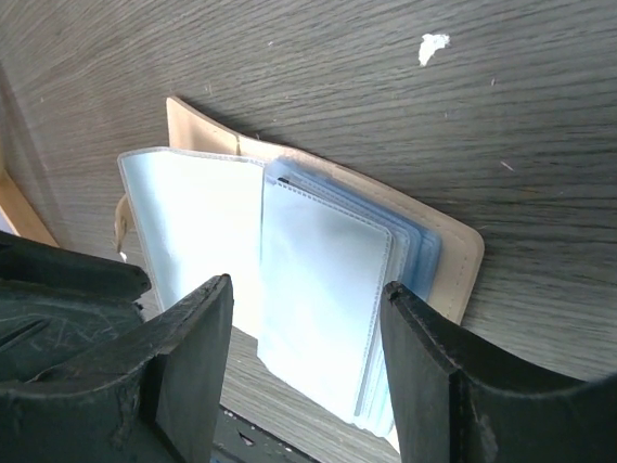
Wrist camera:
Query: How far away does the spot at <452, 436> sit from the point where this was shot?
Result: Looks like 0.073 m.
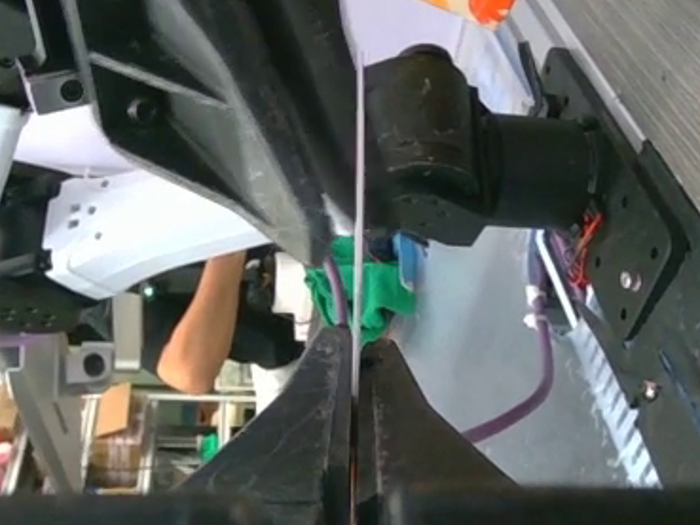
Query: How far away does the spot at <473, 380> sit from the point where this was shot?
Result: Looks like 0.660 m.
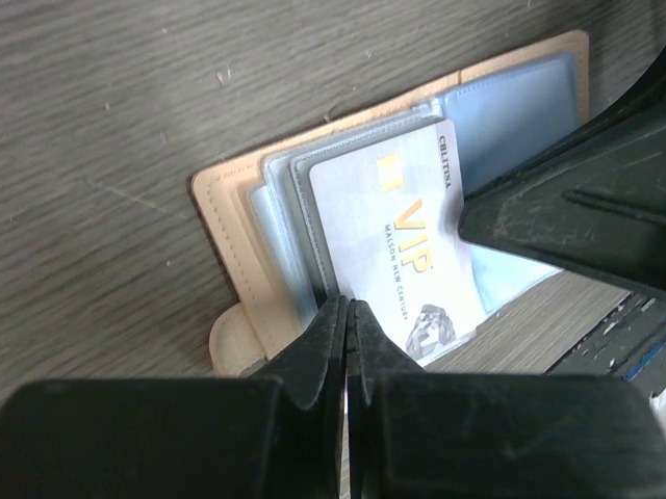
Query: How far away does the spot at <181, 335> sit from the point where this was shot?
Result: Looks like 0.135 m.
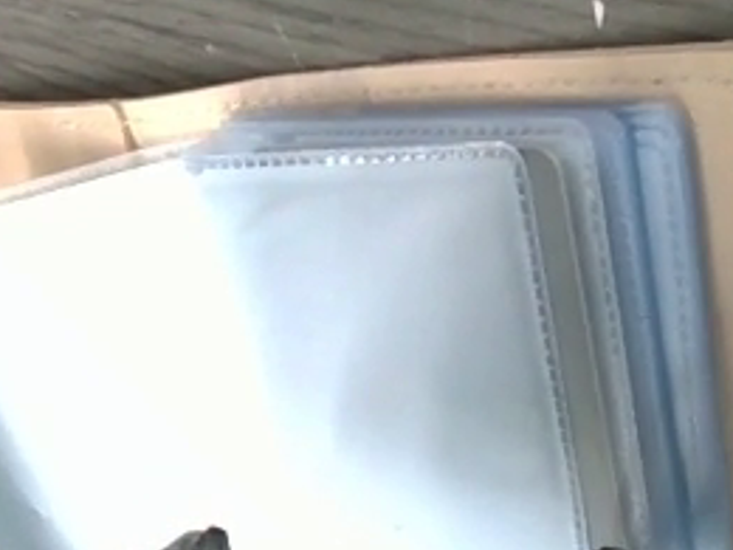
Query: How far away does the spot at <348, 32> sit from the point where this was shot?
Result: Looks like 0.161 m.
